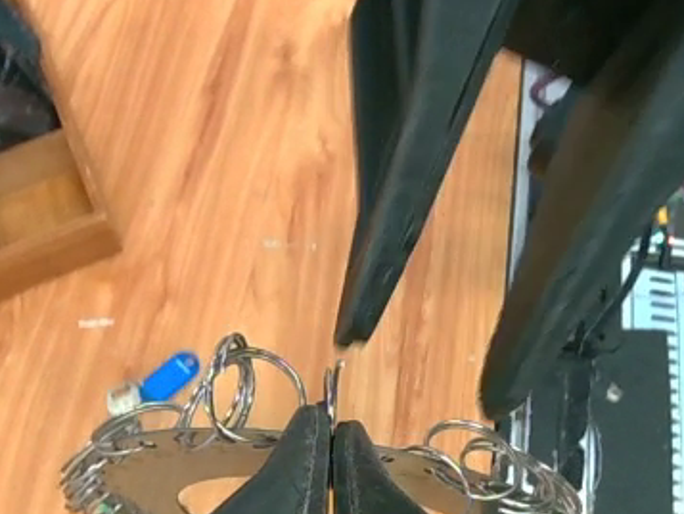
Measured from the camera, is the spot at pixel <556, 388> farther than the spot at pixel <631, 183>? yes
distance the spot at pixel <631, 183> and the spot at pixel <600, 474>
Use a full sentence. The spot at pixel <631, 183> and the spot at pixel <600, 474> sit about 42.3 cm from each other.
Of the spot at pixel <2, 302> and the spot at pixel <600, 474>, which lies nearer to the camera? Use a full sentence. The spot at pixel <2, 302> and the spot at pixel <600, 474> differ in depth, and the closer of them is the spot at pixel <600, 474>.
